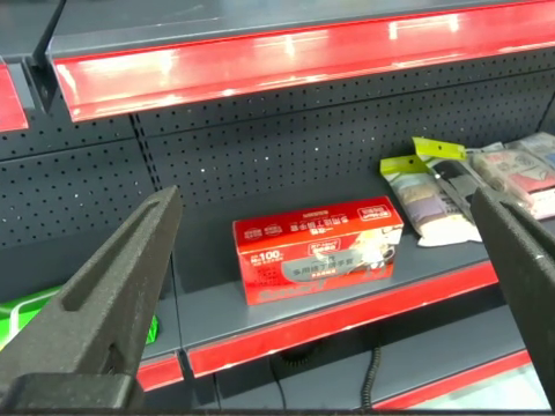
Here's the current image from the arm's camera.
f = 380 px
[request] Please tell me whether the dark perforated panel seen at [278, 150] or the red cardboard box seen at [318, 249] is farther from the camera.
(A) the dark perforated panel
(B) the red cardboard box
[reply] A
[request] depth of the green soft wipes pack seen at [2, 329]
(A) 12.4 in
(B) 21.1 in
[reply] B
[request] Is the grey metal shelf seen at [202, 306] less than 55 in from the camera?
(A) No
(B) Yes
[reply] B
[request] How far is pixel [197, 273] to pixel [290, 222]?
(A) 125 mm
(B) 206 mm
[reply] B
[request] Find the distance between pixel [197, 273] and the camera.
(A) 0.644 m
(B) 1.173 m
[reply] A
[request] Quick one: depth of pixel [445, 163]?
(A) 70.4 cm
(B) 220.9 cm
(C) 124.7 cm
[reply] A
